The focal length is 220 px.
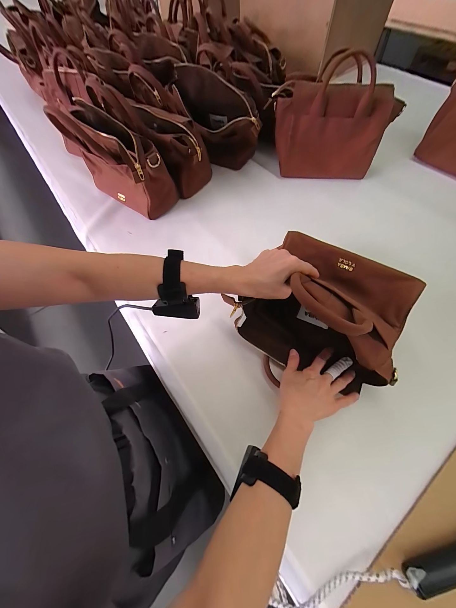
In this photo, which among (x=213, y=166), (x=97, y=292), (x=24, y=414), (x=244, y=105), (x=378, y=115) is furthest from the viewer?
(x=213, y=166)

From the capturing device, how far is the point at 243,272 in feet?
1.033

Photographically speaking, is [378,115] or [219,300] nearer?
[219,300]

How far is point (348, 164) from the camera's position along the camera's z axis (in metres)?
0.619

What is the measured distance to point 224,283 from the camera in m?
0.294

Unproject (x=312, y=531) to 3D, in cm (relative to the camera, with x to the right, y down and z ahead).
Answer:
(12.3, 33.4, 32.3)

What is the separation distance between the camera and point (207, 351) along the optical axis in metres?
0.439

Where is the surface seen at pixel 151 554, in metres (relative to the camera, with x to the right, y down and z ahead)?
(-0.094, 0.307, 0.269)

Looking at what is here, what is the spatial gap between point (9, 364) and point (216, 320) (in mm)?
309

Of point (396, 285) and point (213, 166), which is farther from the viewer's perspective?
point (213, 166)

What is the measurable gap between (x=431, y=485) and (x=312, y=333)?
0.272 m

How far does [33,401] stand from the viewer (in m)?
0.176

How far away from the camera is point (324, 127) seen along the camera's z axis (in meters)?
0.575

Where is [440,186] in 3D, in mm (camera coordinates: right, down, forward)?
(658, -366, 682)

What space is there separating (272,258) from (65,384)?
0.918 ft

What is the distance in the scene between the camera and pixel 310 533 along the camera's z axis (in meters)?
0.322

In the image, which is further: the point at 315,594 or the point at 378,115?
the point at 378,115

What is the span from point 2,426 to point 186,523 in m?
0.338

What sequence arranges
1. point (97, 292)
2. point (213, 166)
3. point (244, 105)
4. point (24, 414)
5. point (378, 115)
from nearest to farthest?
1. point (24, 414)
2. point (97, 292)
3. point (378, 115)
4. point (244, 105)
5. point (213, 166)

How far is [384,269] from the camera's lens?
1.180 feet

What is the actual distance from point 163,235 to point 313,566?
696 millimetres

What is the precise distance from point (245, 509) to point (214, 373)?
22.2 cm

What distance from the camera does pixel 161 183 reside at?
1.740ft
